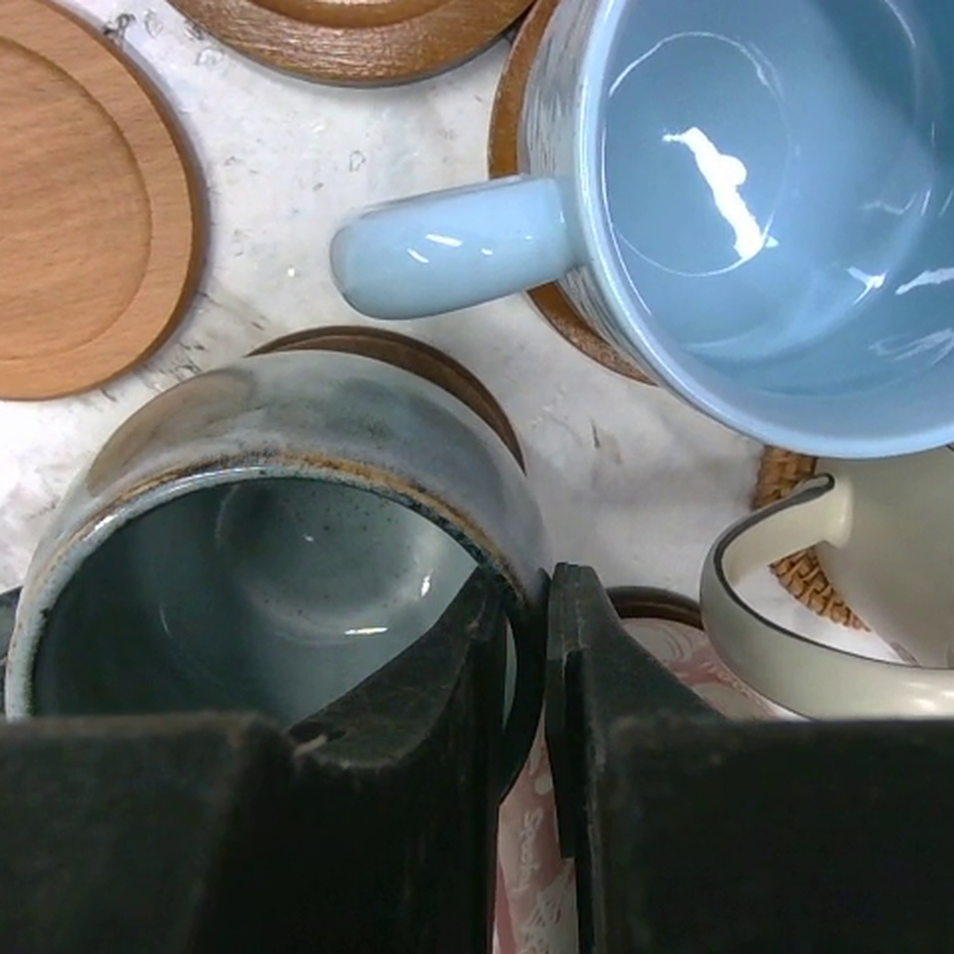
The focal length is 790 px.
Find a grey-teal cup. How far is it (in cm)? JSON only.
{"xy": [289, 515], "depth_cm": 17.7}
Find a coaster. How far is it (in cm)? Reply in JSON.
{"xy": [509, 98], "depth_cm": 17.6}
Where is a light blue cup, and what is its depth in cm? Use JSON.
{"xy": [857, 223], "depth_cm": 18.5}
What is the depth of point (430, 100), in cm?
18.2
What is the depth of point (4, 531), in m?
0.202
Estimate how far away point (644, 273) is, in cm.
19.2
